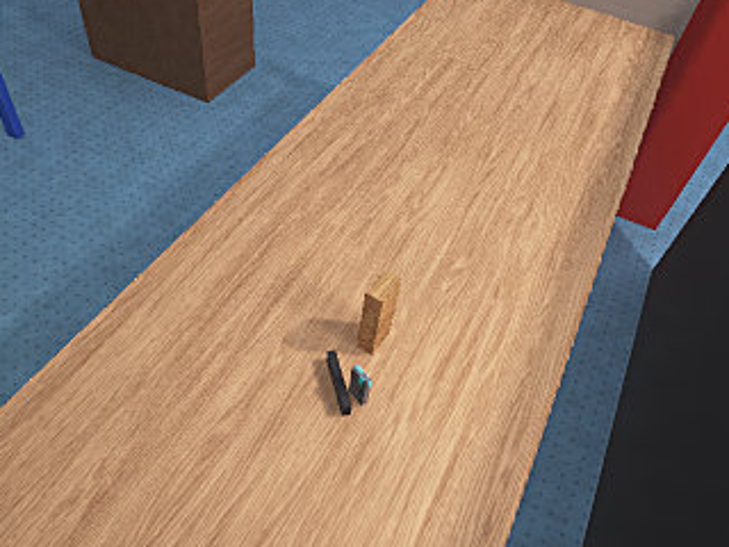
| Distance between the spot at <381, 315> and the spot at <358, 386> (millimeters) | 91 |
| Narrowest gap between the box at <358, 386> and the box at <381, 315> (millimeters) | 56 |
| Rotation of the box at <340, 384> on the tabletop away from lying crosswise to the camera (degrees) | 74 |
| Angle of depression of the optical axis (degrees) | 46 |
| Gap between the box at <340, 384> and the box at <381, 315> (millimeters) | 37 |
